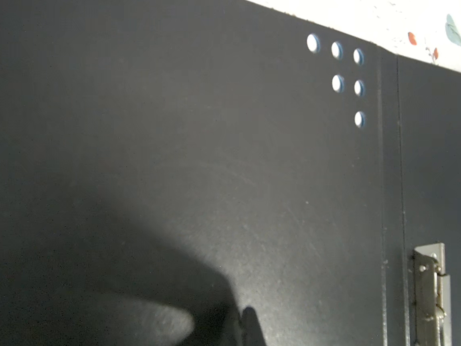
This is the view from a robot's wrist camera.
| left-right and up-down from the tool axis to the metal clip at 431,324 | 106 mm right, 49 mm down |
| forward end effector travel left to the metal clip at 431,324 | 33 mm |
